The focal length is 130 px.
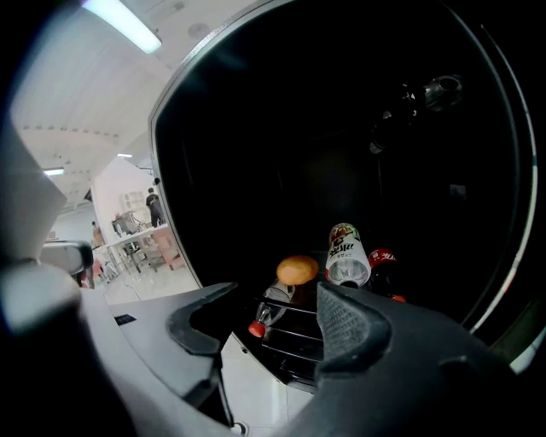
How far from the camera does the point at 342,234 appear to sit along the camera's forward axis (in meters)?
0.29

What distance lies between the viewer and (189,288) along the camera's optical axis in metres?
1.49

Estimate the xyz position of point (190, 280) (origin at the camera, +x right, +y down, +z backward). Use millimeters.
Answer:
(-1265, 931, -1657)

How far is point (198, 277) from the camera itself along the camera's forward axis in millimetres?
184

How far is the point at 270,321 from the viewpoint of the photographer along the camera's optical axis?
0.871ft

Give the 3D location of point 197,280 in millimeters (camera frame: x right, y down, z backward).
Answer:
(-129, 103, -187)

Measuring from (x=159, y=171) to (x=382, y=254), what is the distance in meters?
0.41

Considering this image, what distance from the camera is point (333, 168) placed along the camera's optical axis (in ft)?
1.08

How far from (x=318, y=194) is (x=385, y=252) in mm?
235

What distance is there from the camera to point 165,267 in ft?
7.05

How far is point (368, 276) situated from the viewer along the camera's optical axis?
0.20 m

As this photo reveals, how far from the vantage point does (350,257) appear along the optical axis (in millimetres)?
201

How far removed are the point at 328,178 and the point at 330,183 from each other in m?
0.01

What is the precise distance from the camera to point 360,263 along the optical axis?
0.657 ft

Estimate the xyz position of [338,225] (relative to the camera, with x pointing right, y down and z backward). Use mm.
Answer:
(178, 19, -339)
